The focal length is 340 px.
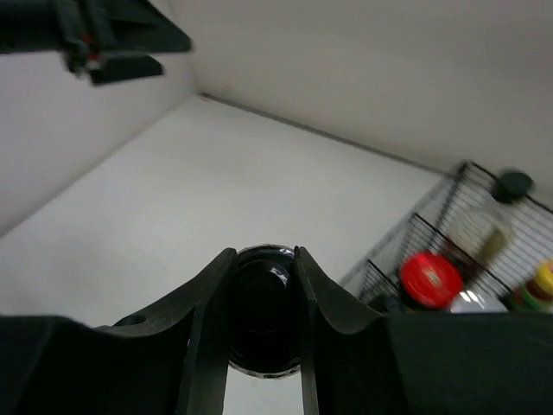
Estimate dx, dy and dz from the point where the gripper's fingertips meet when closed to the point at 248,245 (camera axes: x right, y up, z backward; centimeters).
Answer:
(-5.0, -4.6, -49.1)

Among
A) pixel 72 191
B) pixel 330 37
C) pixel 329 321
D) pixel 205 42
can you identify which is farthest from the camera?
pixel 205 42

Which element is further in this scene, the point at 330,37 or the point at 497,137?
the point at 330,37

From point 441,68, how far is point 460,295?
422 mm

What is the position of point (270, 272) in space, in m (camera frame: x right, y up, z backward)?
(-0.003, -0.024, -0.131)

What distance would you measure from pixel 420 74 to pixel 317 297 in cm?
64.6

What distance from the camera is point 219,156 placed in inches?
31.68

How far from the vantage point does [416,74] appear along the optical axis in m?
0.62

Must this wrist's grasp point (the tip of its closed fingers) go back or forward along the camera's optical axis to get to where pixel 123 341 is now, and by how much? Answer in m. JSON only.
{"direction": "back", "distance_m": 0.106}

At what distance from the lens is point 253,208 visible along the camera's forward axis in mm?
694

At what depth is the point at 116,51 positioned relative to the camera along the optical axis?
265mm

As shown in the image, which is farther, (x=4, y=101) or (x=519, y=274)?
(x=4, y=101)

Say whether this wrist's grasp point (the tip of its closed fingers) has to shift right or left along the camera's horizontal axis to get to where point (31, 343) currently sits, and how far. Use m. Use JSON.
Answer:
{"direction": "left", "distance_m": 0.018}

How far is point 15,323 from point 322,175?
714 mm

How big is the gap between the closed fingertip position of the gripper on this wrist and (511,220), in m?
0.32

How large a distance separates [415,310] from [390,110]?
0.46m

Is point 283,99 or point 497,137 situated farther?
point 283,99

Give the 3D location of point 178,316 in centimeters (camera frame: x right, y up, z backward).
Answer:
(-2.2, -2.4, -7.5)

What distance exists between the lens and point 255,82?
866 millimetres

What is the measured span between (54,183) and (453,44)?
2.868 ft

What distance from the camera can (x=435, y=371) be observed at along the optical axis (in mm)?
30

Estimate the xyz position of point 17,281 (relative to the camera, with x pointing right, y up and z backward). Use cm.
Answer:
(-49.3, -13.5, -63.8)

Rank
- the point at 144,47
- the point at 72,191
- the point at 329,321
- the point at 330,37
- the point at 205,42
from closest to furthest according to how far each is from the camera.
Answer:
1. the point at 329,321
2. the point at 144,47
3. the point at 330,37
4. the point at 72,191
5. the point at 205,42

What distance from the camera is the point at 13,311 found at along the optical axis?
597mm

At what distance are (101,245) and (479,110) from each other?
753 mm

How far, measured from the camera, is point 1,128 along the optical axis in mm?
670

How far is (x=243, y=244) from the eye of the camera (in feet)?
2.10
